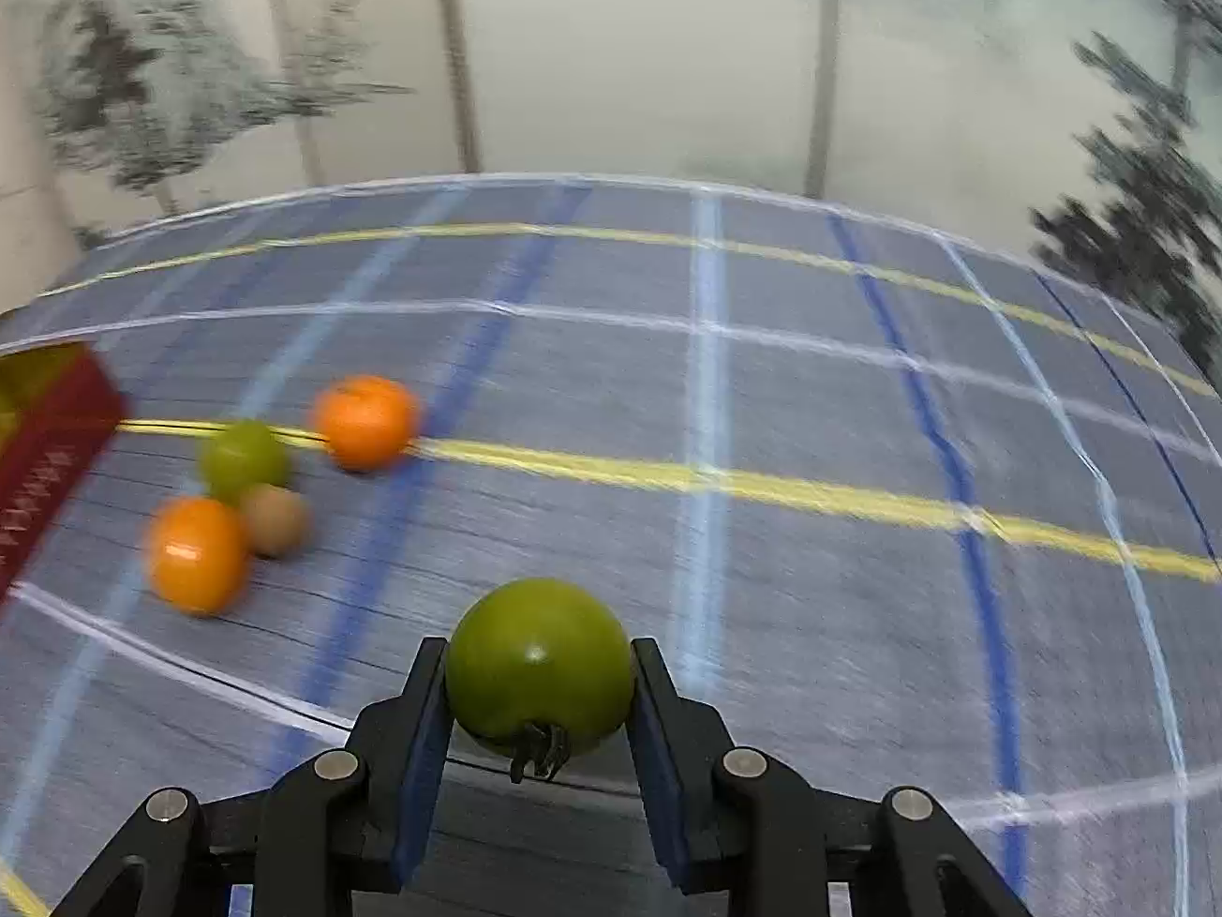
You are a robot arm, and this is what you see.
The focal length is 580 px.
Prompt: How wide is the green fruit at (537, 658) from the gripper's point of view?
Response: Close to 0.04 metres.

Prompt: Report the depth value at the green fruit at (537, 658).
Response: I'd estimate 0.10 metres.

